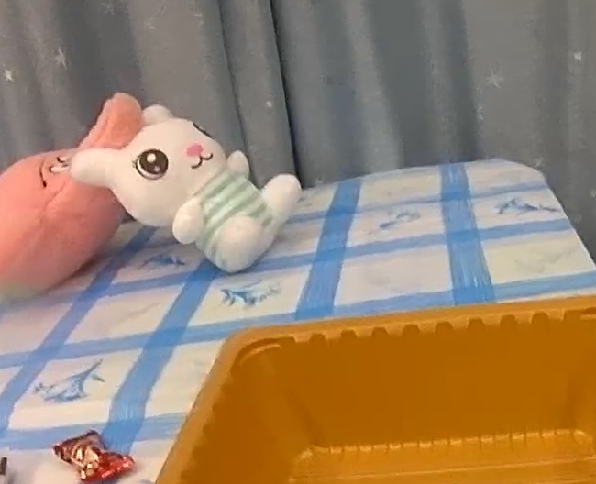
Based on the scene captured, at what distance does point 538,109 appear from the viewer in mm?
782

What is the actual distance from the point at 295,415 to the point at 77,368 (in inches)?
8.84

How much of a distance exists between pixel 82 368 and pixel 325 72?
43.9 cm

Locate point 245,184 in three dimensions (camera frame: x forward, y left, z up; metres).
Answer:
(0.605, 0.047, 0.051)

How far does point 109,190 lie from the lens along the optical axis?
1.911 feet

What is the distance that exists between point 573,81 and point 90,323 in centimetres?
59.1

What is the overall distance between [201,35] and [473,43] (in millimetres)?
310

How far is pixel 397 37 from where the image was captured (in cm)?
75.3

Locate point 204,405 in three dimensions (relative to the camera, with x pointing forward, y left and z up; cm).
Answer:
(30.6, 4.4, -7.3)

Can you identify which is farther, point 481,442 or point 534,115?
point 534,115

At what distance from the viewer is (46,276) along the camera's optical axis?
24.91 inches

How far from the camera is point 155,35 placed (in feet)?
2.439

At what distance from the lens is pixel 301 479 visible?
0.333 metres

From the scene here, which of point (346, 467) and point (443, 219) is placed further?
point (443, 219)

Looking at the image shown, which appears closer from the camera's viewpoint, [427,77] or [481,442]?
[481,442]

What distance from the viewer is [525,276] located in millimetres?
476

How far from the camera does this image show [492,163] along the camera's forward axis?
741mm

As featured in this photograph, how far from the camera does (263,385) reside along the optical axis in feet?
1.133

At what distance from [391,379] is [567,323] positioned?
91mm

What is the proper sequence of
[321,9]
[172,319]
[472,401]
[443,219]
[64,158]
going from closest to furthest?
[472,401] → [172,319] → [443,219] → [64,158] → [321,9]

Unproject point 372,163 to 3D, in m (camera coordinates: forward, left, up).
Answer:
(0.786, -0.083, 0.090)

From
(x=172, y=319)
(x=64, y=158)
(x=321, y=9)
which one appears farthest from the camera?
(x=321, y=9)

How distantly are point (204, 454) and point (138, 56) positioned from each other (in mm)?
591
